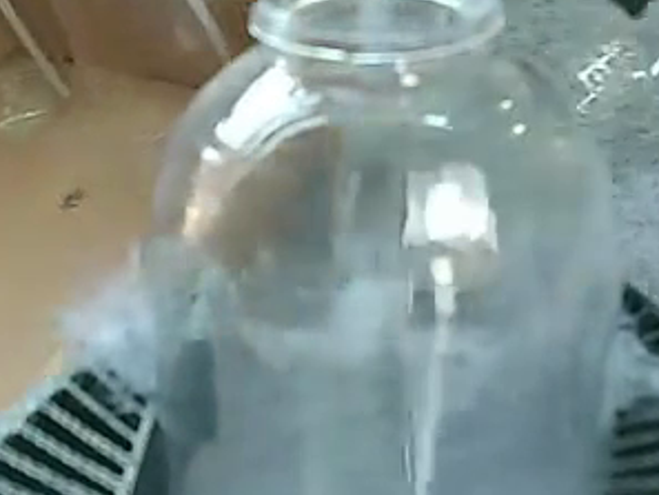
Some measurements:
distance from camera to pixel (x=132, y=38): 10.0 inches.
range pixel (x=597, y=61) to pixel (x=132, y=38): 5.5 inches.
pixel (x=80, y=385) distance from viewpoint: 4.3 inches.
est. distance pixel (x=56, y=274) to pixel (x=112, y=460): 7.3 inches.
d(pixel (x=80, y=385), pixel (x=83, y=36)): 6.4 inches.
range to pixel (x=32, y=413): 4.1 inches.
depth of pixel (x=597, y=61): 11.8 inches.
